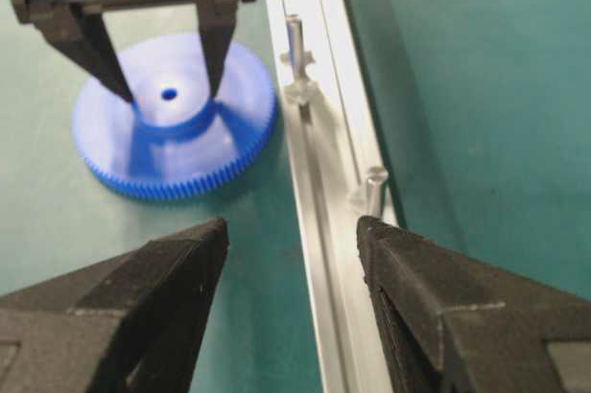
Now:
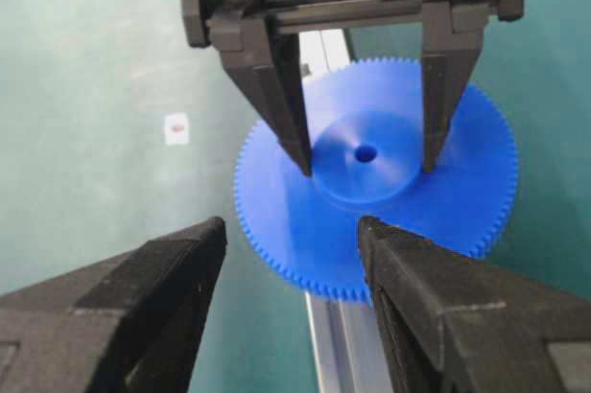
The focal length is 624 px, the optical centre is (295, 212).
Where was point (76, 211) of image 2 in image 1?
[75, 206]
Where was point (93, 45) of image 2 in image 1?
hidden
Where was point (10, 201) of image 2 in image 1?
[8, 196]
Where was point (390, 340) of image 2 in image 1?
on the gripper
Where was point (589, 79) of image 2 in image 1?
out of view
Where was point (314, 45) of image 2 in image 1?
[316, 34]
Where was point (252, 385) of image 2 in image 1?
[256, 385]
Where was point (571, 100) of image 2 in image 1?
[577, 91]
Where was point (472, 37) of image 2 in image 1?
moved
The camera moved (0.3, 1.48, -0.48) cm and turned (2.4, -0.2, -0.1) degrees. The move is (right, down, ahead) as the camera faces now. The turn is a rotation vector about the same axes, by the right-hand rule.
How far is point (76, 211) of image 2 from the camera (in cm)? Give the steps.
Same point in image 1: (75, 206)
Lens distortion: small
With the camera's turn undone = (75, 206) rotated by (-2.4, 0.2, 0.1) degrees = (77, 232)
Disparity in y = 232 − 211 = 21 px
Pixels from centre = 232 − 212 = 20 px
Depth = (focal length × move down − pixels from centre × move ahead) / disparity = (624 × 1.48 − 20 × (-0.48)) / 21 = (923.52 − (-9.6)) / 21 = 933.12 / 21 = 44.4 cm
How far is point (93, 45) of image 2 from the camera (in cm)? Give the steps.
Same point in image 1: hidden, so can't triangulate
Estimated depth ≈ 54.8 cm
